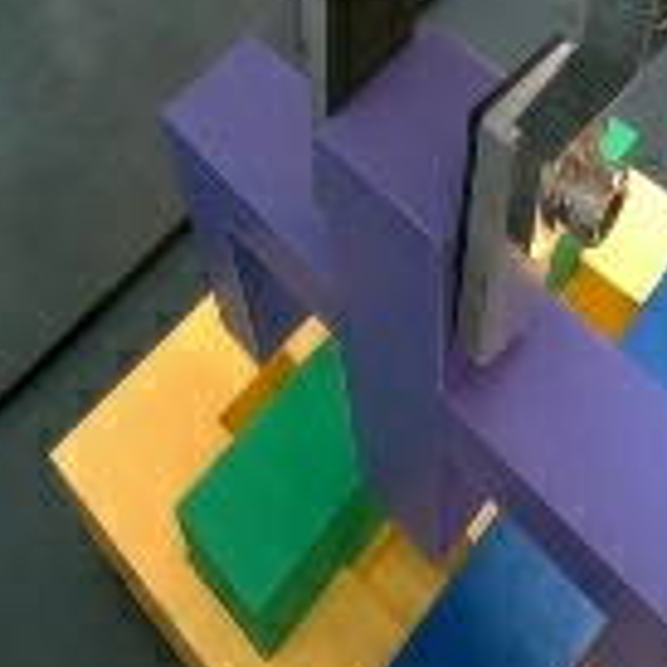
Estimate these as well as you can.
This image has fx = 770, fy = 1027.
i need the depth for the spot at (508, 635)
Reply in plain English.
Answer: About 0.201 m.
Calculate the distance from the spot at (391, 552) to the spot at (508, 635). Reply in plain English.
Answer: It's about 0.080 m.
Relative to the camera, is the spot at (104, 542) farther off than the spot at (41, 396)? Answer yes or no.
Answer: No.
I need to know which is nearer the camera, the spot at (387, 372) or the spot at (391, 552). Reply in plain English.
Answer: The spot at (387, 372) is nearer the lens.
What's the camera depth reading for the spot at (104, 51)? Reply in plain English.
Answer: The camera is 0.369 m from the spot at (104, 51).
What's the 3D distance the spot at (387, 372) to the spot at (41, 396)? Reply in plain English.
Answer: roughly 0.236 m
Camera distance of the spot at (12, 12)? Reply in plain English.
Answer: Looks like 0.349 m.
